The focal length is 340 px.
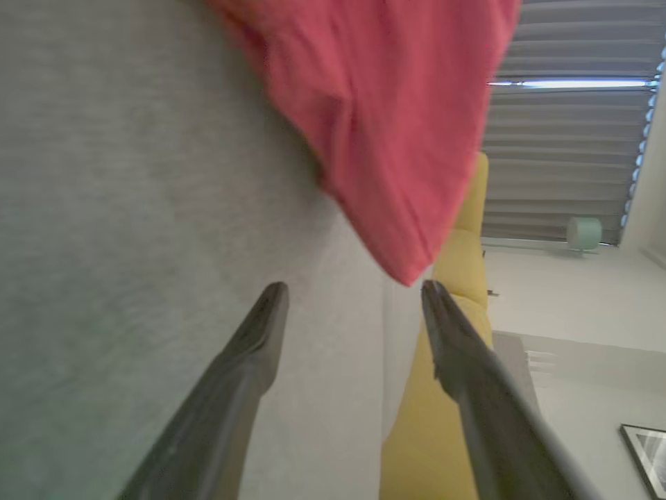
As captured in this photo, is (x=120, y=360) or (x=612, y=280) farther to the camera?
(x=612, y=280)

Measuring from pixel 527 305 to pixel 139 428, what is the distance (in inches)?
97.65

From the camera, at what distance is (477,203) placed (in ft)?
8.855

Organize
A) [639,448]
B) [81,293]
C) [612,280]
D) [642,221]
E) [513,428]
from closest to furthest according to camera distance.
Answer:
1. [513,428]
2. [81,293]
3. [639,448]
4. [612,280]
5. [642,221]

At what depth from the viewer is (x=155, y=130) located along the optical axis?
10.0cm

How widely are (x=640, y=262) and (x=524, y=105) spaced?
1.773 m

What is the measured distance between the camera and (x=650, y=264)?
8.952 ft

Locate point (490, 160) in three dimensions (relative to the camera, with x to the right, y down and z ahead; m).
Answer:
(1.583, -0.902, 3.330)

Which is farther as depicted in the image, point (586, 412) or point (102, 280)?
point (586, 412)

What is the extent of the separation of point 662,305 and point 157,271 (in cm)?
303.3

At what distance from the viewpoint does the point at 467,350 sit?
0.074m

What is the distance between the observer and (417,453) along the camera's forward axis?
0.847m

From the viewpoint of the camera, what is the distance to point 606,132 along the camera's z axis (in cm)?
293.2

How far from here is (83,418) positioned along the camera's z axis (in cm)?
8.8

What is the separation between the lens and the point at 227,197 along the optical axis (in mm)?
129

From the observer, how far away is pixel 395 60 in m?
0.095

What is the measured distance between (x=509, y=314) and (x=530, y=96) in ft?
7.222

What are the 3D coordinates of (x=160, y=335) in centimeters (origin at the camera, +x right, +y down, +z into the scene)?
(-5.4, 2.7, 10.7)

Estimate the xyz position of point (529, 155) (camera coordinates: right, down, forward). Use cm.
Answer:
(191.7, -91.9, 320.4)

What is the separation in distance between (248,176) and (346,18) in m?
0.068

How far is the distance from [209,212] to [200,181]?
0.43 inches

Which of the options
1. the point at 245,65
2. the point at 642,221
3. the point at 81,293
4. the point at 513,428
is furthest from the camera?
the point at 642,221

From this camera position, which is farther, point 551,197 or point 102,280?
point 551,197
